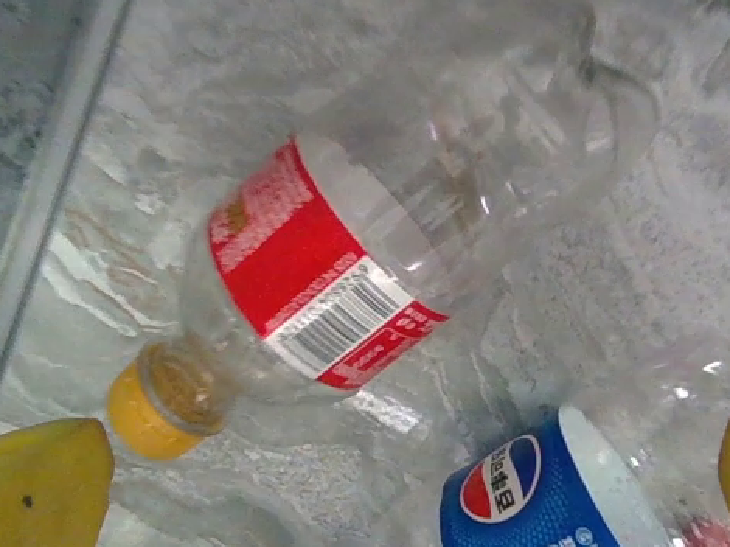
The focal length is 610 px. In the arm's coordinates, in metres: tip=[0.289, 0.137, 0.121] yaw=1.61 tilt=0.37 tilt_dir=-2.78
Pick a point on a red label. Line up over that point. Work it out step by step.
Red label: pixel (305, 283)
Spot straight below the gripper: (452, 303)
Error right in the picture ≈ -0.027 m
Error up in the picture ≈ 0.018 m
Picture right, in the arm's axes = (cos(yaw), sin(yaw)) = (cos(1.61), sin(1.61)) = (-0.039, 0.999)
Picture up, in the arm's axes = (-sin(yaw), cos(yaw)) = (-0.999, -0.039)
Move = error right × picture right + error up × picture up = -0.027 × (-0.039, 0.999) + 0.018 × (-0.999, -0.039) = (-0.017, -0.028) m
Target = tip + move = (0.289, 0.137) + (-0.017, -0.028) = (0.272, 0.109) m
Distance to move = √((-0.017)² + (-0.028)²) = 0.033 m
Lined up before the move (within 0.02 m)? 0.033 ≥ 0.02, so no
